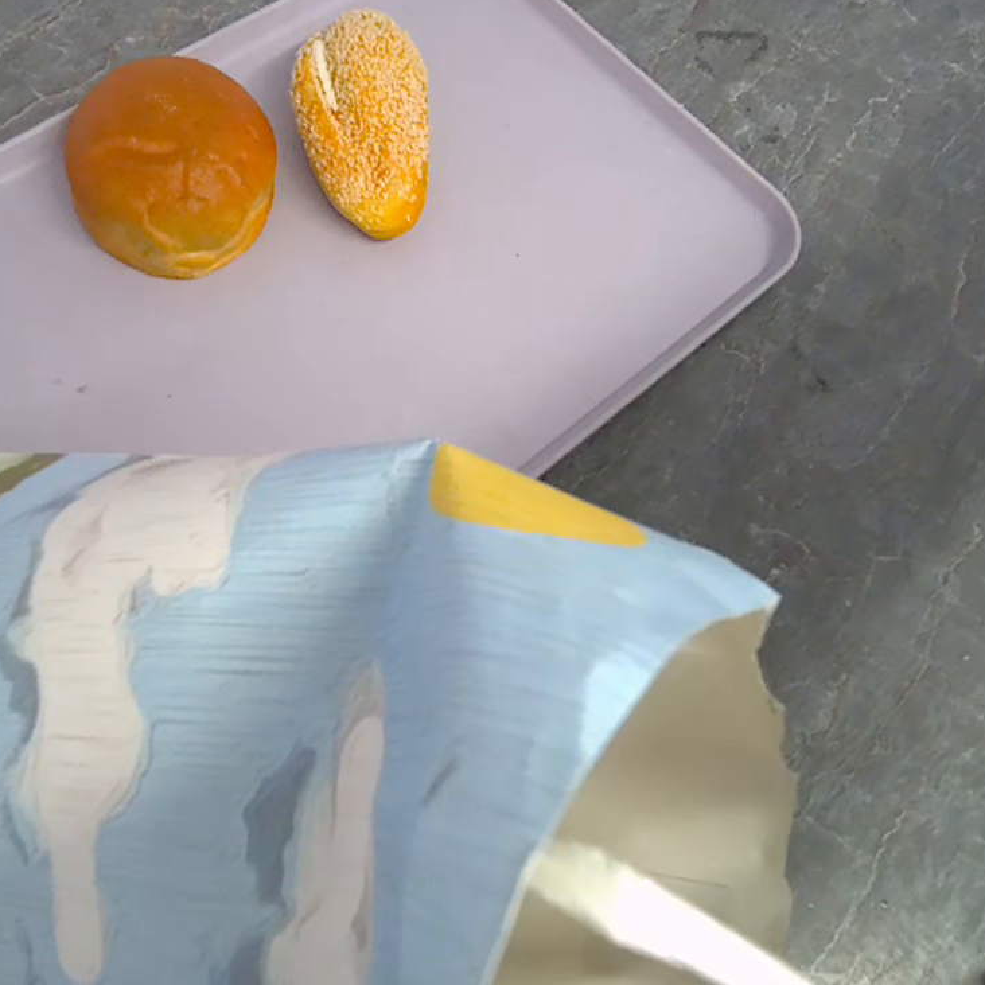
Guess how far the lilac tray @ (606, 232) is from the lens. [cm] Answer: 44 cm
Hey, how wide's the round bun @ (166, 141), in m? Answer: 0.09 m
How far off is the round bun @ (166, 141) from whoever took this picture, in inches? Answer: 15 in
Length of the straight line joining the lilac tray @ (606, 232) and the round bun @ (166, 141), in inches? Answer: 8 in
